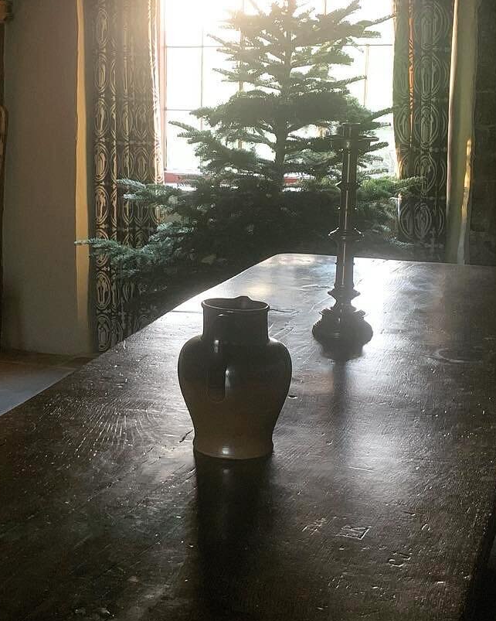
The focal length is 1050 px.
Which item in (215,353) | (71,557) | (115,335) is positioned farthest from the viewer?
(115,335)

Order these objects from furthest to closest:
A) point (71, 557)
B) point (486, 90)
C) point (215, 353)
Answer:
point (486, 90) > point (215, 353) > point (71, 557)

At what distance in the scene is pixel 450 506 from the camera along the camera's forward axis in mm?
1532

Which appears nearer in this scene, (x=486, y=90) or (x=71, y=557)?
(x=71, y=557)

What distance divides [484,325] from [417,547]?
1.44 metres

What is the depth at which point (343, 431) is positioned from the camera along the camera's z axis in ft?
6.08

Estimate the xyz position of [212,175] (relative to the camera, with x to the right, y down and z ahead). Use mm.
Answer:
(-174, -653, 5024)

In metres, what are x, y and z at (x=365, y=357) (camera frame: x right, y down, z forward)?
(0.26, 0.10, 2.39)

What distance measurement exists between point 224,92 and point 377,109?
96cm

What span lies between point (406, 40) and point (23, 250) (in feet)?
7.78

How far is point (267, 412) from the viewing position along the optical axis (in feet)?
5.30

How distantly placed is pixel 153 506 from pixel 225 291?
1644 mm

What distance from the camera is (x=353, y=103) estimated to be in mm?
4868

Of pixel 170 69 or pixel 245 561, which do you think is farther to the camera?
pixel 170 69

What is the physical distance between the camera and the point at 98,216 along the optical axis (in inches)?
225

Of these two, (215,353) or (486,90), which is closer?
(215,353)

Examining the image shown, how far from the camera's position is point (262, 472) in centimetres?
163

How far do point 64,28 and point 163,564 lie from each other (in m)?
4.70

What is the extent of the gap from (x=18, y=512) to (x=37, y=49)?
14.9 feet

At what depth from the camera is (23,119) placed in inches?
224

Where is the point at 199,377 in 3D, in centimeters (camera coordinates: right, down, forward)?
(-7, 10, 159)

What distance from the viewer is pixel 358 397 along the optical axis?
2.07m

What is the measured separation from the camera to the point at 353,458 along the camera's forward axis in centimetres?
172
